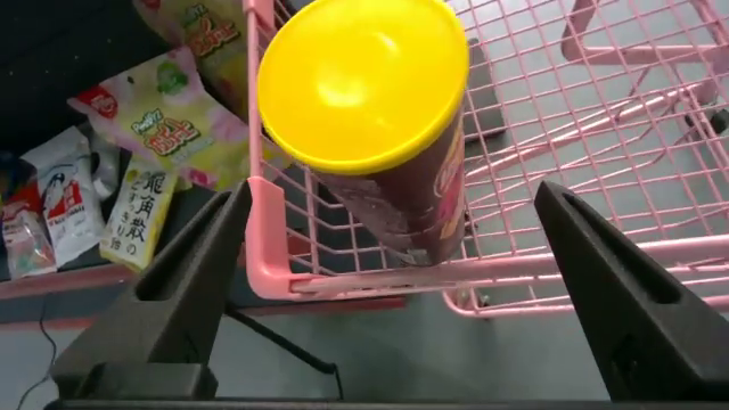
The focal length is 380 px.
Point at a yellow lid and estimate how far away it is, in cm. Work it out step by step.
Position in the image: (362, 74)
Edge pixels: (259, 87), (465, 87)
Apparent size = 465 − 259 = 206 px
Real size ≈ 6.5 cm
Distance = focal length × real size ÷ apparent size = 380 × 6.5 ÷ 206 = 12.0 cm
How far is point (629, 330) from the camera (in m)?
0.079
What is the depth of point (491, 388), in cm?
78.1
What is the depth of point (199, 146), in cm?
42.7
